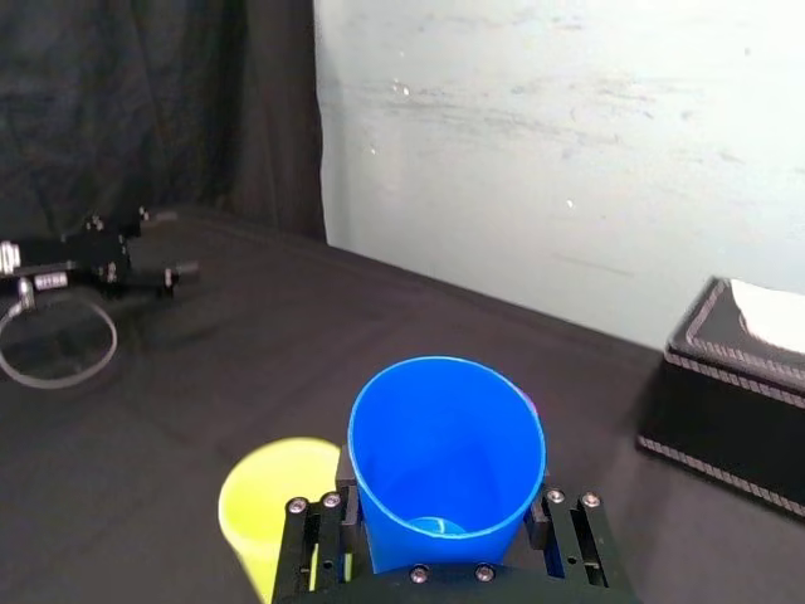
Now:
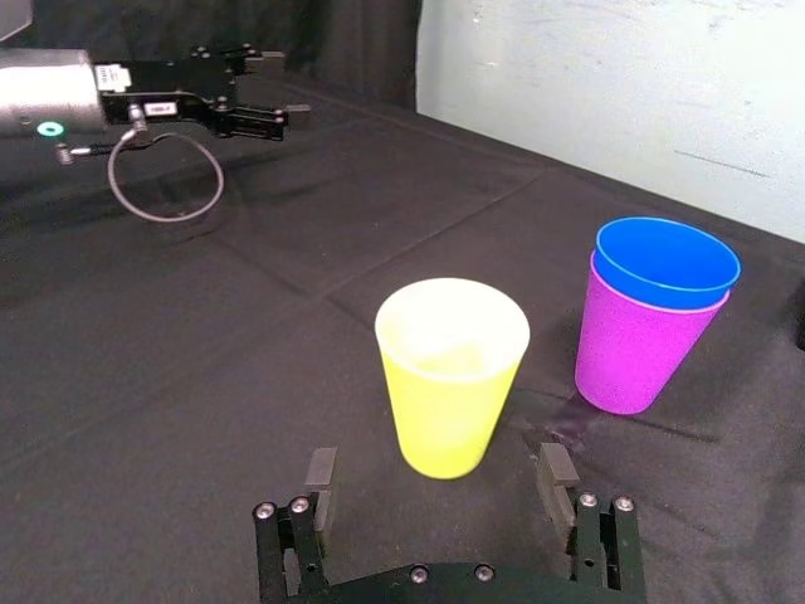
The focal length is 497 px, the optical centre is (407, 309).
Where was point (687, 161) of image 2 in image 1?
[567, 265]
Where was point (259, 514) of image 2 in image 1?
on the gripper
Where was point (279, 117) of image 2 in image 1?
[169, 280]
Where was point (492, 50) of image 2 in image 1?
[391, 177]
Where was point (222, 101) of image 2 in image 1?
[111, 270]
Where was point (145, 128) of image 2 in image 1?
[32, 303]
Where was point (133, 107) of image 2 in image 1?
[22, 283]
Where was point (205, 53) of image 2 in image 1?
[99, 224]
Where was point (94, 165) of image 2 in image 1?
out of view
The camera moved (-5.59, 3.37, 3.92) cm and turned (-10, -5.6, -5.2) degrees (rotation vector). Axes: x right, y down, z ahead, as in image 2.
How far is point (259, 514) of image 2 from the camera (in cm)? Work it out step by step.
In image 1: it moves with the camera, so can't triangulate
Estimated depth: about 15.2 cm
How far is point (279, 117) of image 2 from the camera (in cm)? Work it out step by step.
In image 1: (169, 280)
Lens distortion: small
Without the rotation = (169, 280) rotated by (10, 5.6, 5.2) degrees = (228, 175)
Parallax in y = 175 - 117 = 58 px
Pixels from centre = 175 - 309 = -134 px
Depth = (focal length * move down - pixels from centre * move ahead) / parallax = (497 * 3.37 - (-134) * 3.92) / 58 = (1674.89 - (-525.28)) / 58 = 2200.17 / 58 = 37.9 cm
